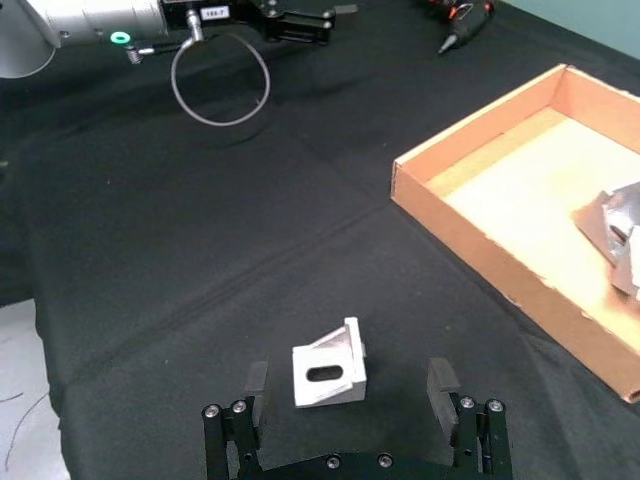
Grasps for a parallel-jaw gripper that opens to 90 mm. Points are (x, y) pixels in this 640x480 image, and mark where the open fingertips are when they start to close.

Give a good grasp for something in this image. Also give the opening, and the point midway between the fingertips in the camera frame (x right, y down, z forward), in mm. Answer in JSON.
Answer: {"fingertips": [[326, 312], [344, 437]], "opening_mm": 73, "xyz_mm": [9, 74, 228]}

